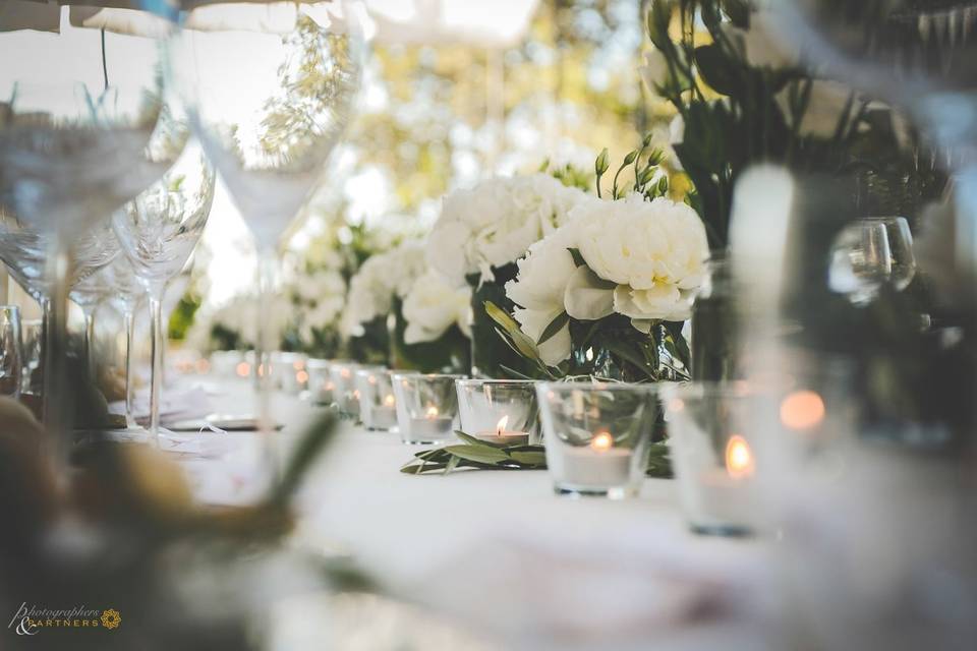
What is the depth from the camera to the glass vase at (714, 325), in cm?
59.6
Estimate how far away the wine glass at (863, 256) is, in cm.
79.4
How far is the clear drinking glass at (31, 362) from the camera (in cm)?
137.1
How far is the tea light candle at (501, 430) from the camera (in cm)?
81.7
